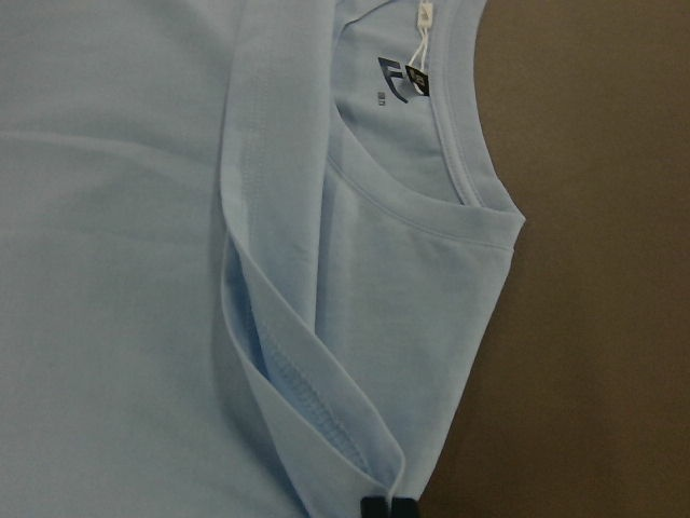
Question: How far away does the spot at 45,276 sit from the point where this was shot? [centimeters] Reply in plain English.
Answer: The range from the camera to the spot at 45,276 is 22 cm.

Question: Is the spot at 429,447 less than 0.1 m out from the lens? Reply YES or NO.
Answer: NO

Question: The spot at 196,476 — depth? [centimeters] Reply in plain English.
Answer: In camera coordinates, the spot at 196,476 has a depth of 19 cm.

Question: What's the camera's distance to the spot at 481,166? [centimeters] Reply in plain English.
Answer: Seen from the camera, the spot at 481,166 lies at a depth of 25 cm.

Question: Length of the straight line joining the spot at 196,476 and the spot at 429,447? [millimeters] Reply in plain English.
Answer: distance from the spot at 196,476 to the spot at 429,447 is roughly 90 mm

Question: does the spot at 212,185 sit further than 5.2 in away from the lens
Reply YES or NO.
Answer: YES

